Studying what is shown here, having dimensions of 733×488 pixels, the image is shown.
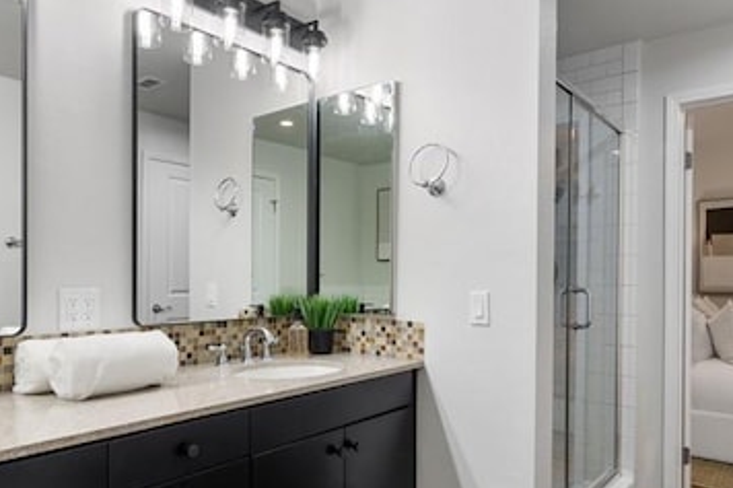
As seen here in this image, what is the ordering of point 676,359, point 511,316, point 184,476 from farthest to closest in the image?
point 676,359 → point 511,316 → point 184,476

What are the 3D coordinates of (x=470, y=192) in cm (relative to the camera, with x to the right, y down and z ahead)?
(37, -18, 206)

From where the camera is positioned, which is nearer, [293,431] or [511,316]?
[293,431]

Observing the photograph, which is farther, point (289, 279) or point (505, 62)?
point (289, 279)

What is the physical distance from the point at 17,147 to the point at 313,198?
123 centimetres

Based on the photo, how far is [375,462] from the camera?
75.3 inches

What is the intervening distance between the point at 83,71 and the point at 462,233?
1376 mm

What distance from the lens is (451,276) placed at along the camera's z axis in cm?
208

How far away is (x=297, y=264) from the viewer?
2.48m

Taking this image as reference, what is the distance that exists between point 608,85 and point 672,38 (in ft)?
1.15

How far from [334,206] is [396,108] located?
1.68 feet

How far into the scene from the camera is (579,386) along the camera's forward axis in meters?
2.66

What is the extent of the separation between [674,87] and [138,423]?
2997 mm

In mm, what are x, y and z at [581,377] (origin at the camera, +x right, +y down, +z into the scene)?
(1036, 657, 2689)

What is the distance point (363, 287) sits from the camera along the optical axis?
2.40 meters

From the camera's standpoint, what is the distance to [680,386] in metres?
2.89

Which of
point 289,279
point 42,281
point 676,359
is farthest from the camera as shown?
point 676,359

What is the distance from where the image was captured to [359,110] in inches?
94.8

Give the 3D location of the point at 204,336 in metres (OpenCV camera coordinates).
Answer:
(-0.62, 0.36, 2.06)

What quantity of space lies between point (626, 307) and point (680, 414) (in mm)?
604

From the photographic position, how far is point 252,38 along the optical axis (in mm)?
2337

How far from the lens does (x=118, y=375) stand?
1.45 m
